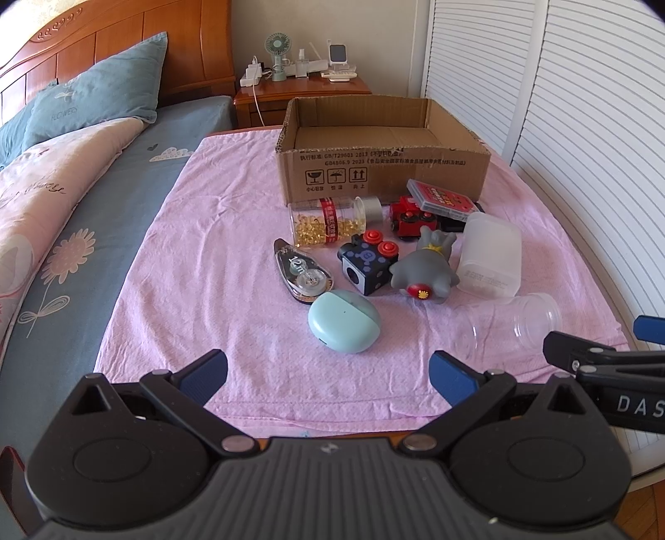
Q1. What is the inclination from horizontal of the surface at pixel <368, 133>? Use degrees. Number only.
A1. 1

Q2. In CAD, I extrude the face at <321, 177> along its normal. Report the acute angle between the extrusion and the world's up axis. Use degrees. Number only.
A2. 90

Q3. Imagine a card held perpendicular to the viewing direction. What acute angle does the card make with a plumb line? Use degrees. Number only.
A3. 48

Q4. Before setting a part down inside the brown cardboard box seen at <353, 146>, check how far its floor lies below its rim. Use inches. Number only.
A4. 2.6

